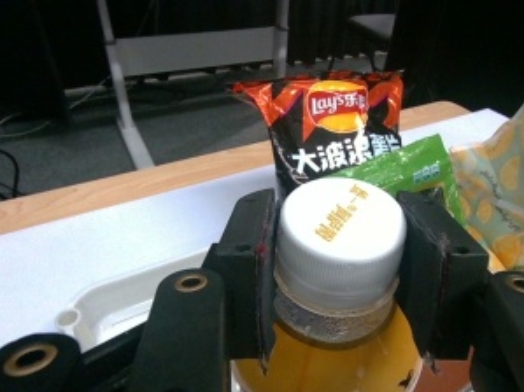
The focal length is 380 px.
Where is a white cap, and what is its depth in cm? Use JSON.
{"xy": [342, 221], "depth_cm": 9.2}
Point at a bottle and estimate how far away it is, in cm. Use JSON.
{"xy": [344, 359], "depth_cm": 9.6}
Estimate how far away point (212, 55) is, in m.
1.678
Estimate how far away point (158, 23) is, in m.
1.753
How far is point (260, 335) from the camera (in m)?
0.079
